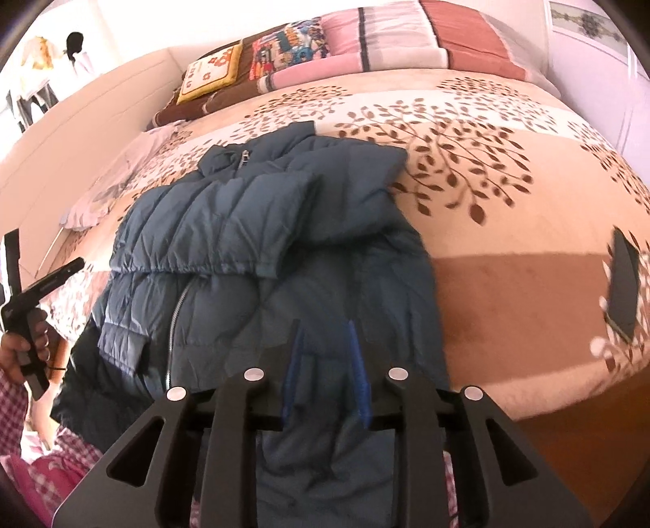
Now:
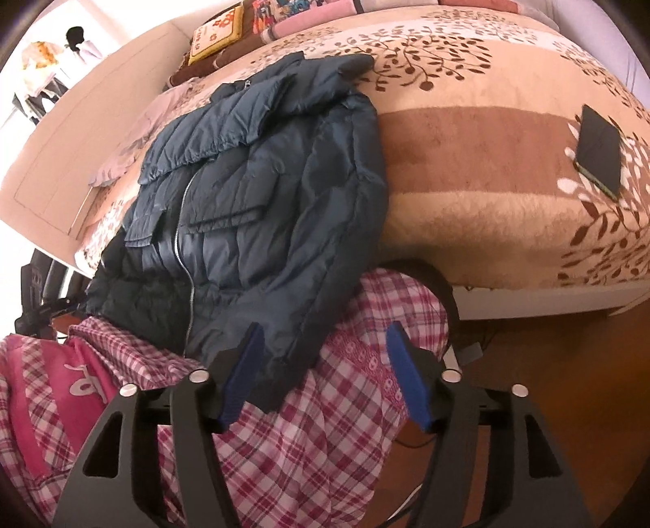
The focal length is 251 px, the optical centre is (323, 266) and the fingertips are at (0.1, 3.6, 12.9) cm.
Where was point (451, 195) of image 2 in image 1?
[507, 386]
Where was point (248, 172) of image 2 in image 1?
[267, 335]
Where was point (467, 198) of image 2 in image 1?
[520, 388]
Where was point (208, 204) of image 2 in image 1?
[213, 369]
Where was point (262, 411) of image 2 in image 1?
out of view
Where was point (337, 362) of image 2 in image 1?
out of view
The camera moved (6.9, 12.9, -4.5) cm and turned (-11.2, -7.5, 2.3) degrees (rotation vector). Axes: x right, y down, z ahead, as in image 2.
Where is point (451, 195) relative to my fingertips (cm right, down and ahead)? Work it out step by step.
Same point in image 1: (507, 386)
Lens distortion: too large to triangulate
Depth ≈ 19.5 cm
Right of the camera ≈ 11.4 cm
Down from the camera ≈ -6.2 cm
From the fingertips = (right, down, depth) - fingertips = (11.4, -6.2, 19.5) - (0.1, 3.6, 12.9) = (11.3, -9.8, 6.6) cm
Is that point where the fingertips would close? no
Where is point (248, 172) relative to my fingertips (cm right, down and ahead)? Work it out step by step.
Same point in image 1: (267, 335)
Lens distortion: too large to triangulate
Depth ≈ 26.5 cm
Right of the camera ≈ -8.5 cm
Down from the camera ≈ -10.8 cm
From the fingertips = (right, down, depth) - fingertips = (-8.5, -10.8, 26.5) - (0.1, 3.6, 12.9) = (-8.6, -14.4, 13.6) cm
Is that point where the fingertips would close? no
